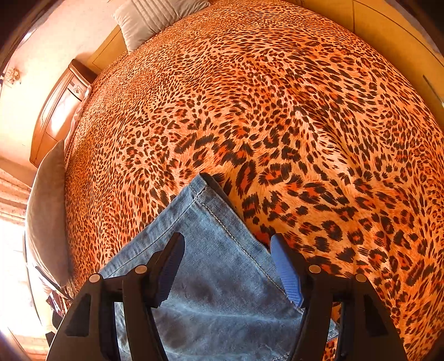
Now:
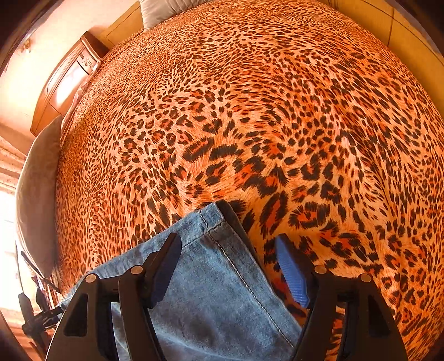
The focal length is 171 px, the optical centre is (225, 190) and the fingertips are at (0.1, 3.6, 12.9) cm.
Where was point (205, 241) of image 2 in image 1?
[195, 206]
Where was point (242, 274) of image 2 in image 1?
[227, 227]
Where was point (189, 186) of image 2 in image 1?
[181, 171]
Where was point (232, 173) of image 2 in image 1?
[212, 155]
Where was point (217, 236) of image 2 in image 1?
[203, 199]
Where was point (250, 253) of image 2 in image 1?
[231, 209]
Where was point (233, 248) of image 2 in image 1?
[217, 206]
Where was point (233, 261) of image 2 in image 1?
[218, 217]
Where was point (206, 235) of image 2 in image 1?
[196, 200]
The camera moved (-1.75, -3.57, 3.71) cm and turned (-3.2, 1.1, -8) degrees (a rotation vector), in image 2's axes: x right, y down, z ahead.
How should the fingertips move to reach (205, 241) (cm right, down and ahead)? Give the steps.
Match in image 1: (195, 206)
Lens distortion: small
With the camera's turn undone = (195, 206) rotated by (3.2, -1.1, 8) degrees = (190, 192)
Shift in y = 192 - 241 = -49 px
Pixels from centre = 192 - 190 = 2 px
Depth = (focal length × move down - pixels from centre × move ahead) / shift = (171 × (-3.57) - 2 × 3.71) / (-49) = (-610.47 - 7.42) / (-49) = -617.89 / (-49) = 12.6 cm
Right of the camera ≈ -1.6 cm
Down from the camera ≈ 3.9 cm
Offset = (right, down, depth) - fingertips = (-1.6, 3.9, 12.6) - (0.1, 3.6, 12.9) = (-1.7, 0.3, -0.3) cm
Between the fingers? yes
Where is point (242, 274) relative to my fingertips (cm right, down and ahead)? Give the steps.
Match in image 1: (227, 227)
Lens distortion: too large to triangulate
Estimated depth ≈ 11.2 cm
Right of the camera ≈ 1.2 cm
Down from the camera ≈ 6.0 cm
Offset = (right, down, depth) - fingertips = (1.2, 6.0, 11.2) - (0.1, 3.6, 12.9) = (1.1, 2.4, -1.7) cm
Between the fingers? no
